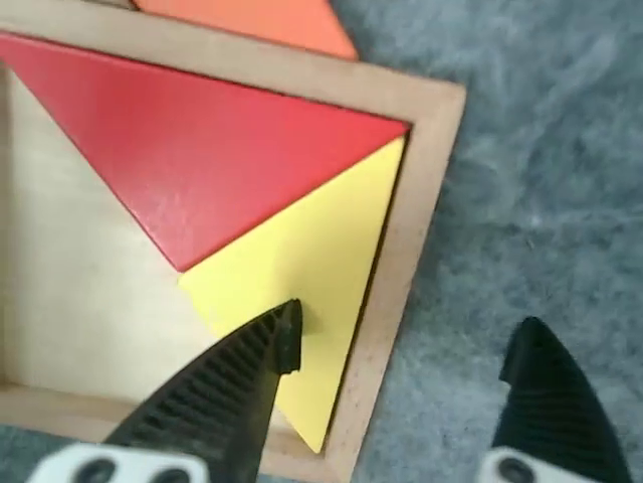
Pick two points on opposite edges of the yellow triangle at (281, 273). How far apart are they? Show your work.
Actual size ≈ 4.3 cm
Edges: (213, 255), (363, 295)
Size in the image = √((363 - 213)² + (295 - 255)²) = 155 px
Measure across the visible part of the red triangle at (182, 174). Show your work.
Actual size ≈ 4.9 cm
Edges: (165, 255), (204, 77)
Size in the image = √((204 - 165)² + (255 - 77)²) = 182 px
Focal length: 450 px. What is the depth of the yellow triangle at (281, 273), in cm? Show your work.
Distance = focal length × actual size / size in the image = 450 × 4.3 / 155 = 12.5 cm
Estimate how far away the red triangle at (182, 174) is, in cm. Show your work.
Distance = focal length × actual size / size in the image = 450 × 4.9 / 182 = 12.1 cm
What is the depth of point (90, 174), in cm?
13.5
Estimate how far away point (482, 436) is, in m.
0.144
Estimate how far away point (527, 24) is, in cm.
10.7
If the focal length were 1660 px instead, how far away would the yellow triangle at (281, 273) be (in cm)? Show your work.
Distance = focal length × actual size / size in the image = 1660 × 4.3 / 155 = 46.1 cm
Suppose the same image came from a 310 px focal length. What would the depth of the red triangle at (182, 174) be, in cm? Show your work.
Distance = focal length × actual size / size in the image = 310 × 4.9 / 182 = 8.3 cm
